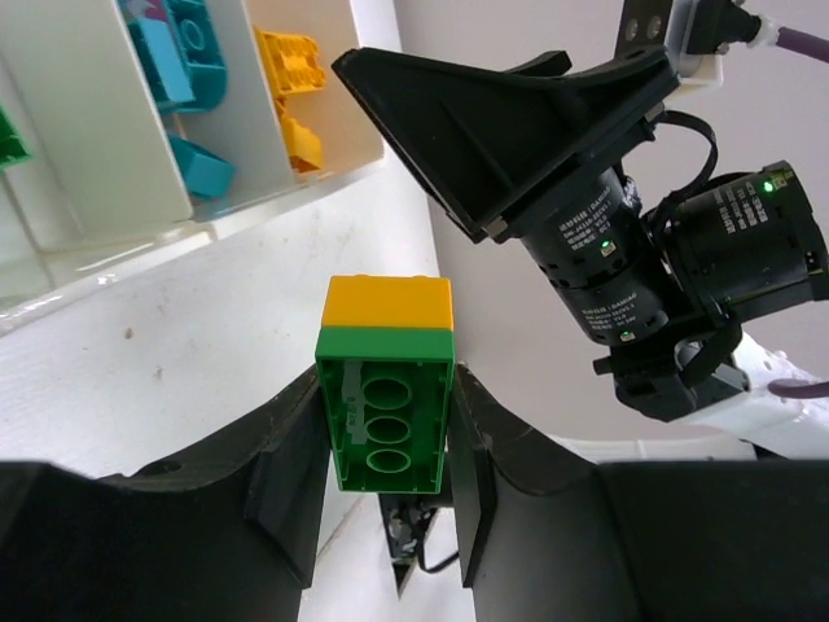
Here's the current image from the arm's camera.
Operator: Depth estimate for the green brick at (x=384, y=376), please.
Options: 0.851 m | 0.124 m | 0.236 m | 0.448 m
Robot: 0.124 m
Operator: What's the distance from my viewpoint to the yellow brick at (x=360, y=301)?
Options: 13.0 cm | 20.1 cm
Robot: 13.0 cm
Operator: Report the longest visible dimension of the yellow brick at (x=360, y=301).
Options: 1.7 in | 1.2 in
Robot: 1.2 in
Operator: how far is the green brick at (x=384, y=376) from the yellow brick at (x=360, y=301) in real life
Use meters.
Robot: 0.020 m
